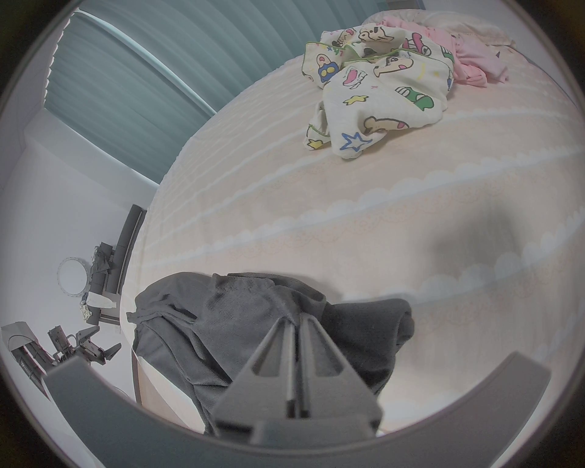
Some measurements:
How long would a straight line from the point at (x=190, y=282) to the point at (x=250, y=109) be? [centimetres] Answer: 52.5
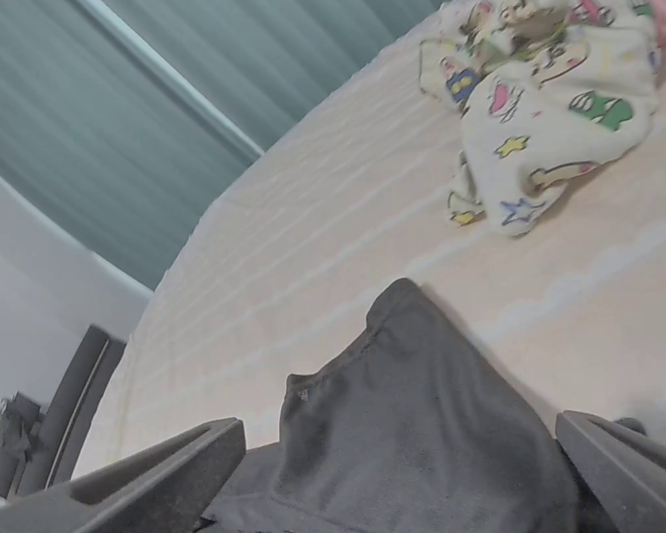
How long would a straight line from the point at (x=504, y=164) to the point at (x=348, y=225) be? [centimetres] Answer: 21.9
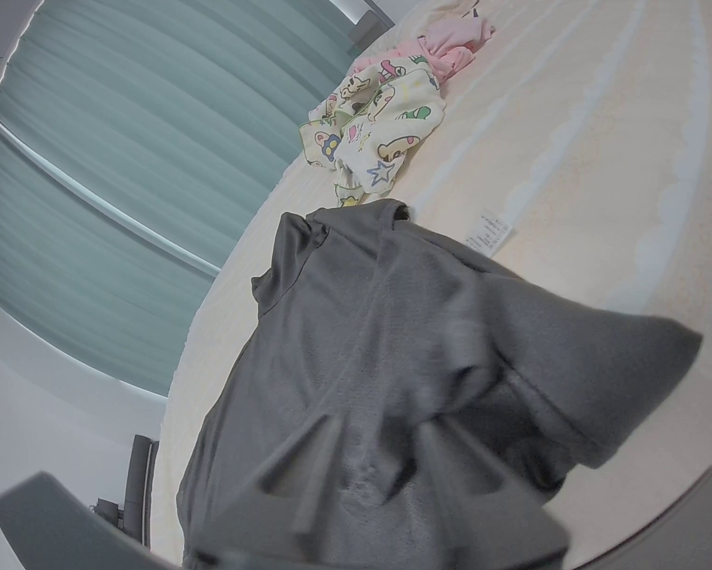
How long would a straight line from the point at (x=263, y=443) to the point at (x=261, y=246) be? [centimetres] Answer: 49.3
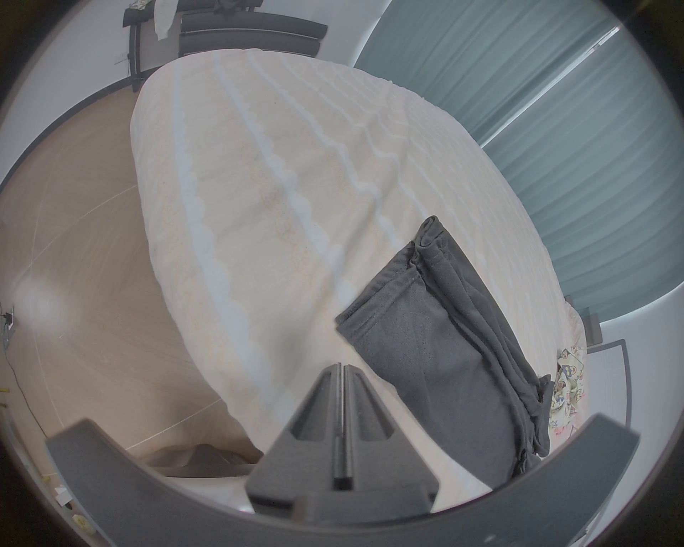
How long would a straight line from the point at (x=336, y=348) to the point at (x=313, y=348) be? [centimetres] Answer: 1.5
